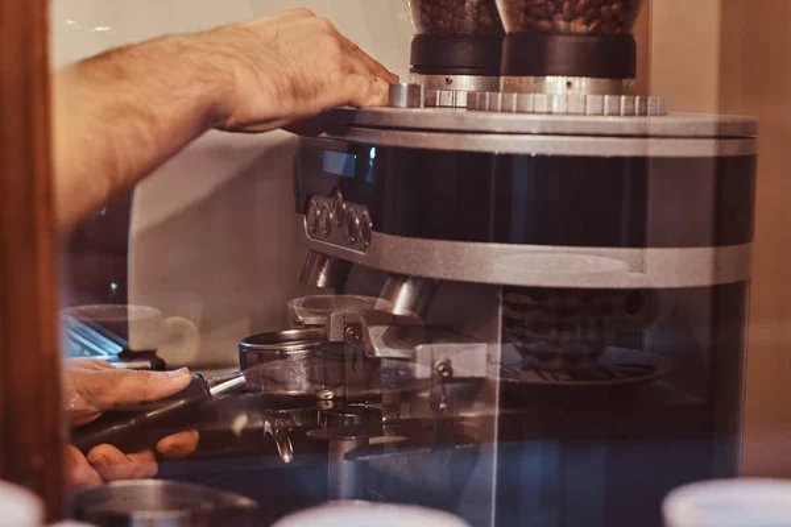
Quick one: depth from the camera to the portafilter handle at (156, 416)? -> It's 0.988 m away.
